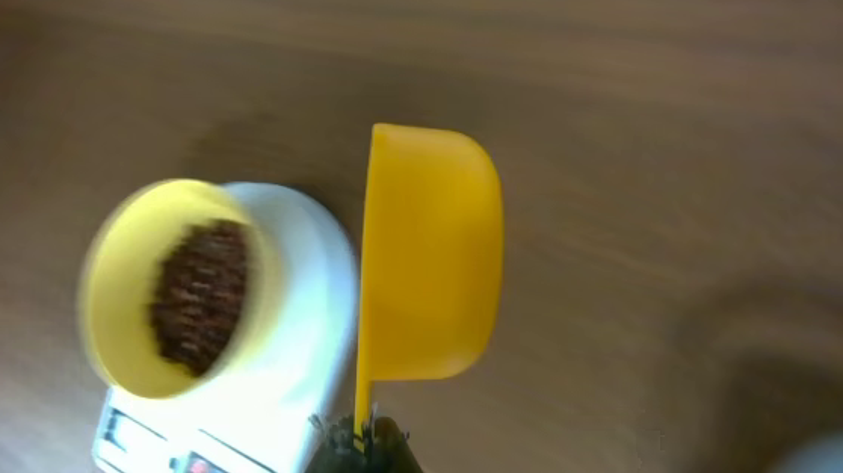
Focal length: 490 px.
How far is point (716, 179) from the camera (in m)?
0.257
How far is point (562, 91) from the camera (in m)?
0.295
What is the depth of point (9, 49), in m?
0.511
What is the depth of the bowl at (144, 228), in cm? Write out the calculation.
True size ≈ 11.4 cm
Opposite edges: (132, 196), (215, 375)
Size in the image = √((215 − 132)² + (375 − 196)²) = 197 px
Depth = focal length × true size / size in the image = 490 × 11.4 / 197 = 28.4 cm
